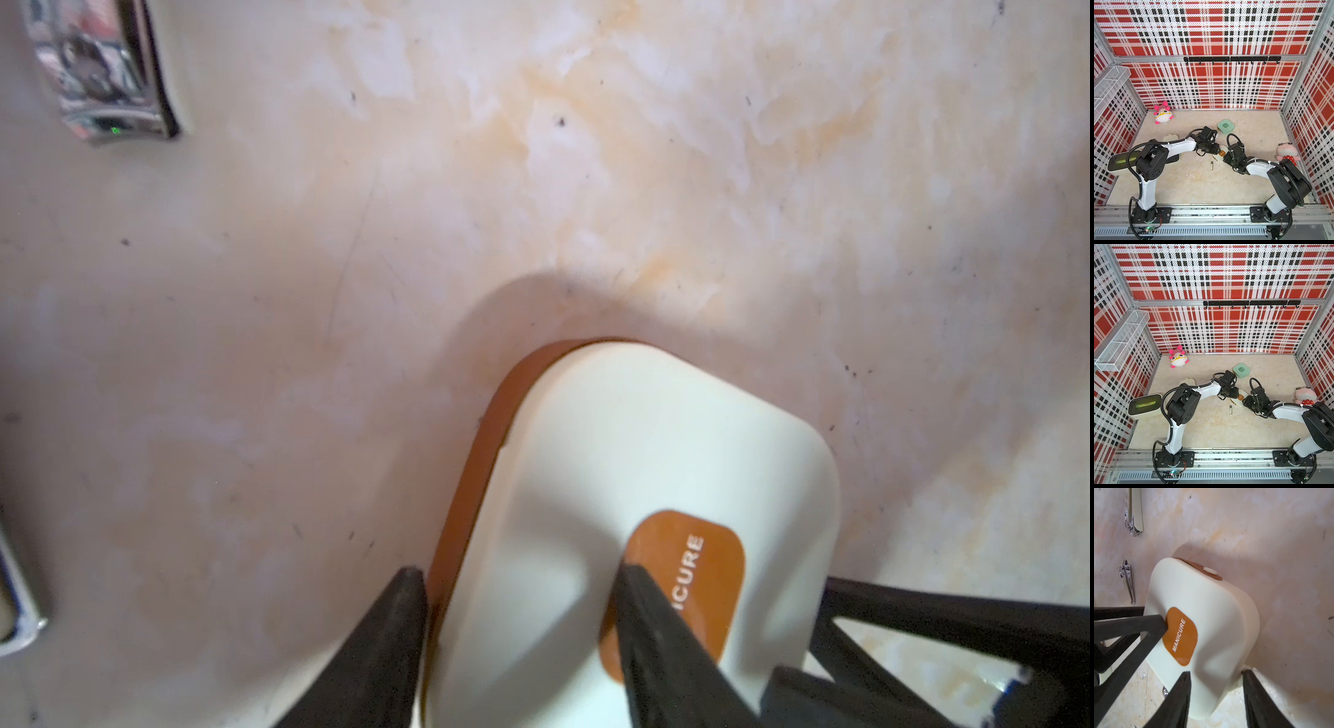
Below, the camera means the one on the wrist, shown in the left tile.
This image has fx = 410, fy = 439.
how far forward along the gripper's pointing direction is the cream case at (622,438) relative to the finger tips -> 1.3 centimetres
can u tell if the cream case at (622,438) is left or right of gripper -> right
